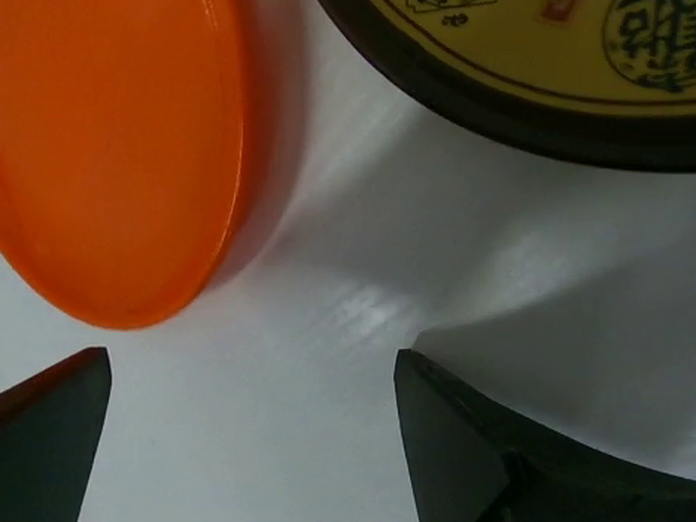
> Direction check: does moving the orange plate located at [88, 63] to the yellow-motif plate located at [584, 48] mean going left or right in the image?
Right
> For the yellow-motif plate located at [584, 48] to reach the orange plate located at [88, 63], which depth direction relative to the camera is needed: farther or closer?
Farther
